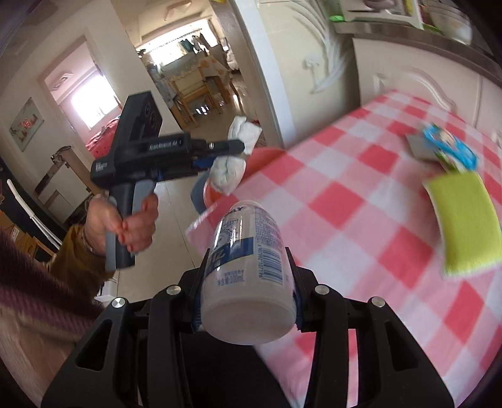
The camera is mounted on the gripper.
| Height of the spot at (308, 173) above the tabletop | 0.0 cm |
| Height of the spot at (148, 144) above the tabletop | 15.0 cm |
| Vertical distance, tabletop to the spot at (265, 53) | 14.7 cm |
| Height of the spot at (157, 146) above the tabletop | 14.3 cm |
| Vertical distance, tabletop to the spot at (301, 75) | 4.4 cm |
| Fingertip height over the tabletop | 7.9 cm |
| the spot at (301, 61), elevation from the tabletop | 8.7 cm |
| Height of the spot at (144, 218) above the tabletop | 8.9 cm |
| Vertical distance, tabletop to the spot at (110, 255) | 8.9 cm |
